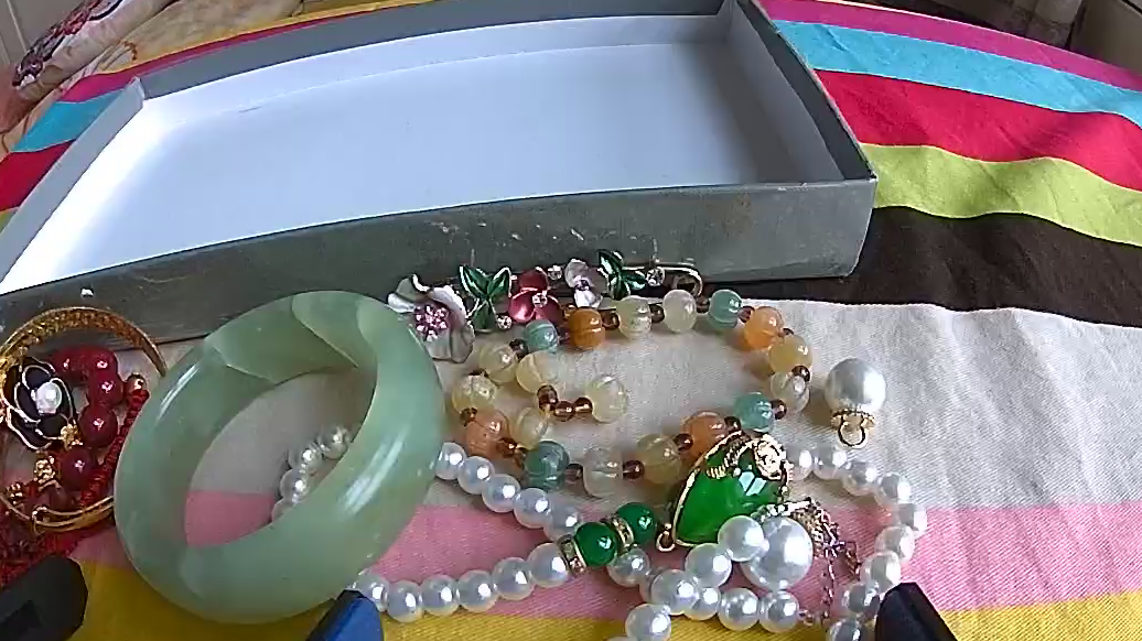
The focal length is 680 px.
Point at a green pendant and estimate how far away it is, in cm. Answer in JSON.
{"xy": [726, 498], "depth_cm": 12.3}
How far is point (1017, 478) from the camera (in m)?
0.136
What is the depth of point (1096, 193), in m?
0.211
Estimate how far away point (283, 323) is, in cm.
14.0
